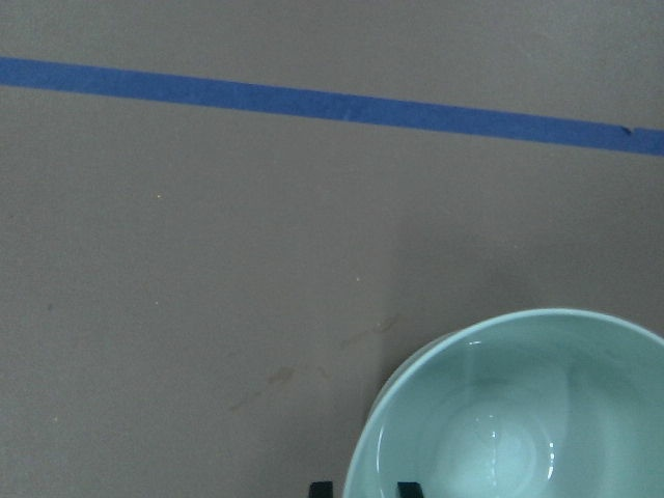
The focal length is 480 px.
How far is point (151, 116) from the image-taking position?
6.90 inches

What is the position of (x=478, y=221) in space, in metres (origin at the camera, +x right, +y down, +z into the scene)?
(0.056, -0.011, 0.182)

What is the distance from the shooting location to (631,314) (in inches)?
7.32

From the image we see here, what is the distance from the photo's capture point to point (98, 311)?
17.4 centimetres

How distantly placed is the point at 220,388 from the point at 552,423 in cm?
12.3

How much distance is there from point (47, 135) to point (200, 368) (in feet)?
0.331

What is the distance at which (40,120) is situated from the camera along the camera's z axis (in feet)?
0.567

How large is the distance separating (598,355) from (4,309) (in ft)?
0.694

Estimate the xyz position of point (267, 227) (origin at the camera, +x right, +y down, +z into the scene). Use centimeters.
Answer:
(-2.4, -0.9, 17.8)

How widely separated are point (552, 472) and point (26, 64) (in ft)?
0.800

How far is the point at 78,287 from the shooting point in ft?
0.569

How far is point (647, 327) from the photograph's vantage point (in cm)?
18.6

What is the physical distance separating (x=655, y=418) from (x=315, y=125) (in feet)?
0.517

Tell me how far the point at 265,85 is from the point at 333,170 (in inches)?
1.58

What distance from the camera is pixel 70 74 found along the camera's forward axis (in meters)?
0.174

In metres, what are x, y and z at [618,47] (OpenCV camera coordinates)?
(0.111, -0.079, 0.186)

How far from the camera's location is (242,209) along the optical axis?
6.97 inches

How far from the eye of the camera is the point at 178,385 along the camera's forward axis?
0.176m
